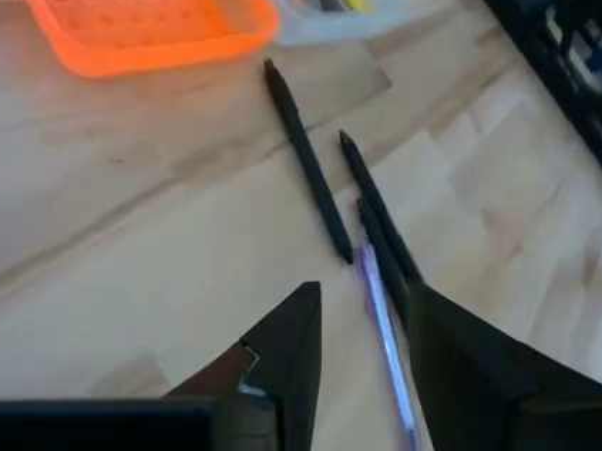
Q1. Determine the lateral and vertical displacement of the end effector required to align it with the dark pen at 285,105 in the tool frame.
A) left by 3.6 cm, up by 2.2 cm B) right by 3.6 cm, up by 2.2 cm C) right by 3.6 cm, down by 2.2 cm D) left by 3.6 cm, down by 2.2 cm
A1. A

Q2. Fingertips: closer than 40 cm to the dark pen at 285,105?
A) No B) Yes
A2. B

